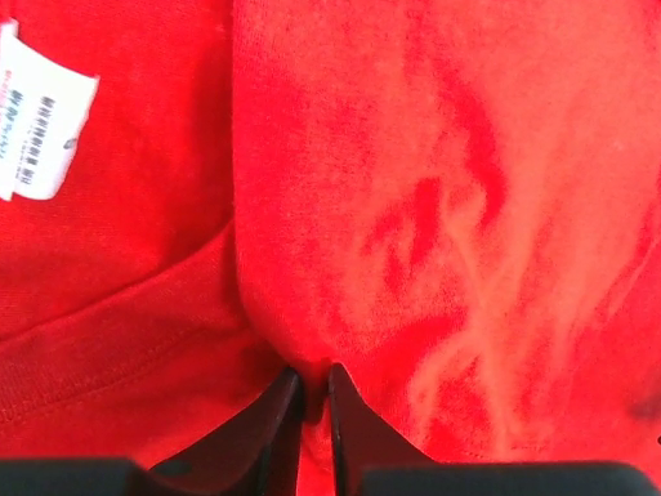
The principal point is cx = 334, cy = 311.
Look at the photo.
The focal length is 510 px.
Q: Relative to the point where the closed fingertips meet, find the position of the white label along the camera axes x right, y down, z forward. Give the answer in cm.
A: -4.6, -5.4, -6.1
